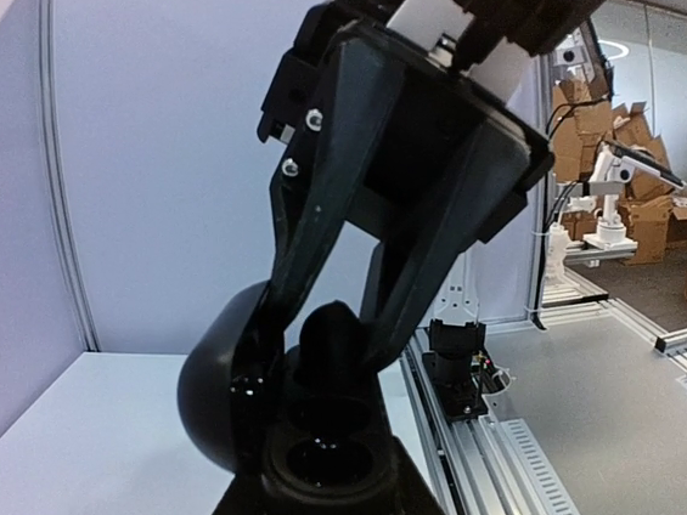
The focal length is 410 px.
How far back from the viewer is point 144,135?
0.737 m

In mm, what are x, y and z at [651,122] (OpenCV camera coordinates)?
(3498, -1478, 3614)

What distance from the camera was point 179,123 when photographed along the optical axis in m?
0.734

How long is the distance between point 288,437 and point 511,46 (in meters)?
0.124

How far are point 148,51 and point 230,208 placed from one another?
1.202ft

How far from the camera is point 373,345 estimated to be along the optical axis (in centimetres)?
9.6

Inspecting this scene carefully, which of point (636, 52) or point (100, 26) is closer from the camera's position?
point (100, 26)

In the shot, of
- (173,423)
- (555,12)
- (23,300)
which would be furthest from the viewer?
(23,300)

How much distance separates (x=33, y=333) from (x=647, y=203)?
444.2 centimetres

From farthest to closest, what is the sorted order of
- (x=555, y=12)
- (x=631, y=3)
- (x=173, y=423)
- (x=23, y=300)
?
1. (x=631, y=3)
2. (x=23, y=300)
3. (x=173, y=423)
4. (x=555, y=12)

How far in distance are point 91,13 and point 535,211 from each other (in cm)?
103.5

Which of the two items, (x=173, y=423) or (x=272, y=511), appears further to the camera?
(x=173, y=423)

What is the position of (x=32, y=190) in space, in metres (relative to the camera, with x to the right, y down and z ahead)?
(-0.642, -0.134, 0.678)

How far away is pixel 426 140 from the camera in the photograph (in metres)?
0.128

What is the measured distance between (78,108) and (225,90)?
0.338 meters

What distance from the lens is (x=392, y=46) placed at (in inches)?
4.35

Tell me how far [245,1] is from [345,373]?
799 mm

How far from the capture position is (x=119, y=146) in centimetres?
74.0

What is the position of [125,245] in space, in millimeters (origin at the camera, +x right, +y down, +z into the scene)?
(-464, -22, 800)

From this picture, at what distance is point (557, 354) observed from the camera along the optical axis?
724 mm

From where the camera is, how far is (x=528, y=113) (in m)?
0.750

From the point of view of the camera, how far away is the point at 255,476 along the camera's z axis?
63 mm
